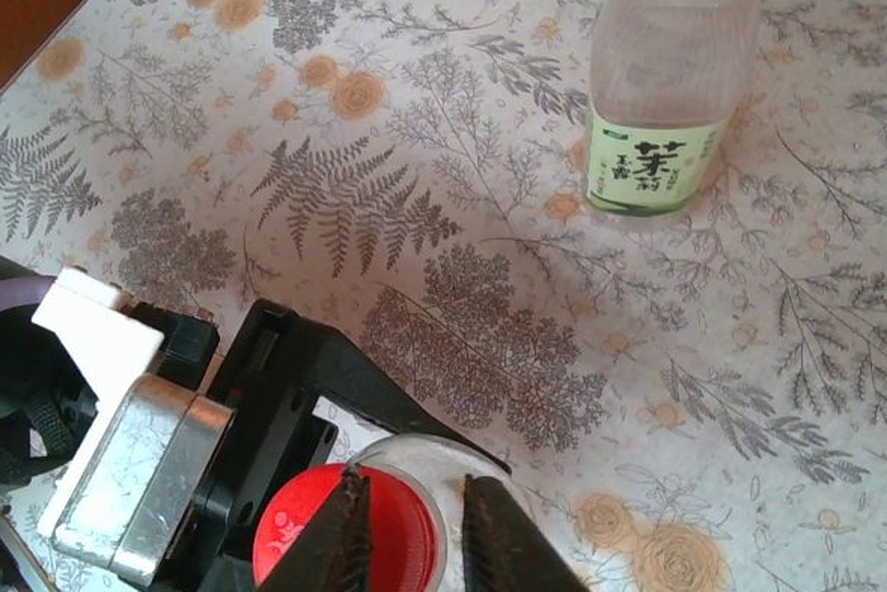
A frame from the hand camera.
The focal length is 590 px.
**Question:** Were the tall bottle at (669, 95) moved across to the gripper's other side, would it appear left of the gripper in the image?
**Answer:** yes

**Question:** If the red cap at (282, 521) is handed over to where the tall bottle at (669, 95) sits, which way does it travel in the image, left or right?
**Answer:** right

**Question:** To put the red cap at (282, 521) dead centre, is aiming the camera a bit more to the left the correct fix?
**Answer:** yes

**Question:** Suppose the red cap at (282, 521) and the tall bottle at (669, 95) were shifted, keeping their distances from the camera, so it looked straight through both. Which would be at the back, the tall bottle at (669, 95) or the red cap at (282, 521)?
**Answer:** the tall bottle

